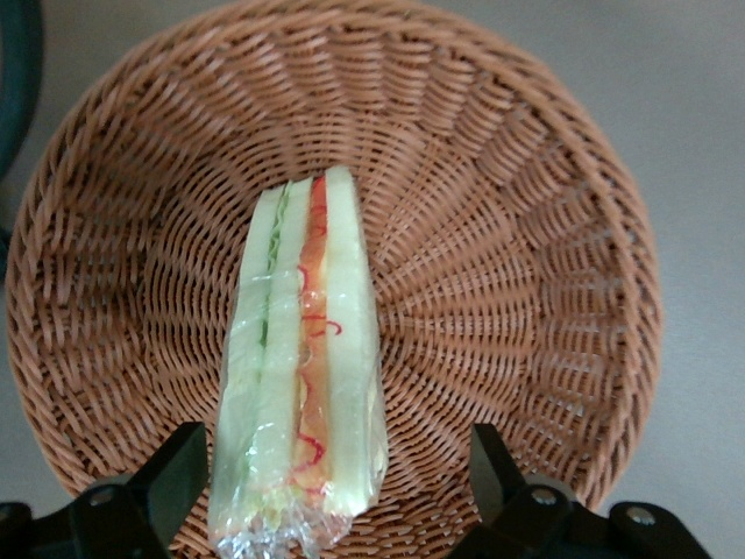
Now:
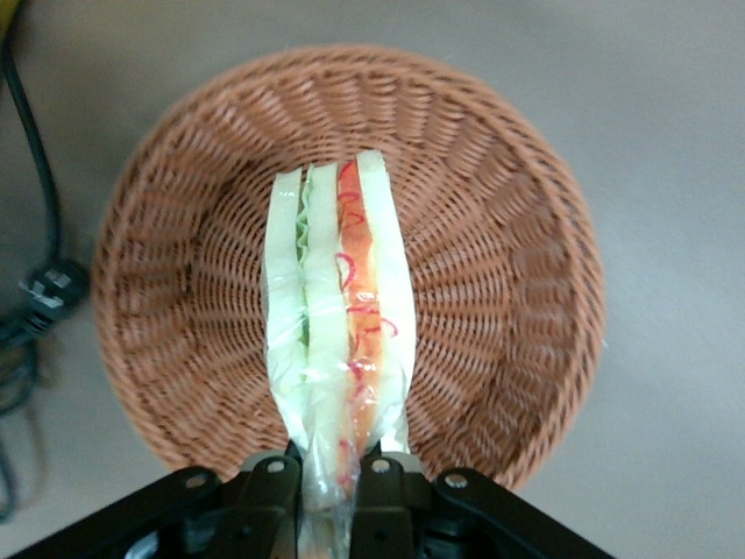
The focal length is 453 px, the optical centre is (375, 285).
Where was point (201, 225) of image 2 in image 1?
[165, 203]
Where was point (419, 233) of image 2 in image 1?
[435, 247]
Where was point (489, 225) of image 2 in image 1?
[519, 247]
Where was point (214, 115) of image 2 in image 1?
[195, 63]
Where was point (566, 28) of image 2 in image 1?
[639, 22]
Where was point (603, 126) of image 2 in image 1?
[667, 146]
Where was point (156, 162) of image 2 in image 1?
[111, 112]
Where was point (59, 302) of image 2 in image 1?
out of view
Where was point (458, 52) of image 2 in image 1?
[506, 35]
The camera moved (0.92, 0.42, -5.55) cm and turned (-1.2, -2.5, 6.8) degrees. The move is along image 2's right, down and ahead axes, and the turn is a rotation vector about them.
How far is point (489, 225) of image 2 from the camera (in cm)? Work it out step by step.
Same point in image 1: (519, 247)
Lens distortion: small
Corrected for the turn = (519, 247) rotated by (1.2, 2.5, -6.8) degrees = (535, 219)
Disparity in x = 535 − 489 = 46 px
Pixels from centre = 535 − 375 = 160 px
Depth = (focal length × move right − pixels from centre × move ahead) ÷ disparity = (453 × 0.92 − 160 × (-5.55)) ÷ 46 = (416.76 − (-888)) ÷ 46 = 1304.76 ÷ 46 = 28.4 cm
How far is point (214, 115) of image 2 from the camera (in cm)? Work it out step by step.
Same point in image 1: (195, 63)
Lens distortion: small
Corrected for the turn = (195, 63) rotated by (1.2, 2.5, -6.8) degrees = (191, 77)
Disparity in y = 77 − 115 = -38 px
Pixels from centre = 77 − 285 = -208 px
Depth = (focal length × move down − pixels from centre × move ahead) ÷ disparity = (453 × 0.42 − (-208) × (-5.55)) ÷ (-38) = (190.26 − 1154.4) ÷ (-38) = -964.14 ÷ (-38) = 25.4 cm
